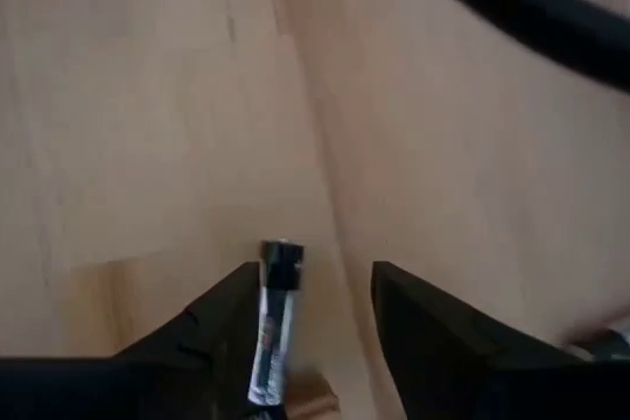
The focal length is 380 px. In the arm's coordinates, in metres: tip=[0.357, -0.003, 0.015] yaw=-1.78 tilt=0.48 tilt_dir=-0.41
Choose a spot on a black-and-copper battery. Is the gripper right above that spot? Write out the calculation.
Black-and-copper battery: pixel (281, 254)
Going straight down, the gripper lands at: (306, 277)
Gap right in the image ≈ -0.009 m
Gap up in the image ≈ 0.007 m
Image right, in the arm's axes = (cos(yaw), sin(yaw)) = (cos(-1.78), sin(-1.78)) = (-0.208, -0.978)
Image up, in the arm's axes = (-sin(yaw), cos(yaw)) = (0.978, -0.208)
Move = gap right · image right + gap up · image up = -0.009 · (-0.208, -0.978) + 0.007 · (0.978, -0.208) = (0.009, 0.007) m
New position = tip + move = (0.357, -0.003) + (0.009, 0.007) = (0.366, 0.004) m
Length of the move = √(0.009² + 0.007²) = 0.011 m
Lined up (within 0.02 m)? 0.011 < 0.02, so yes
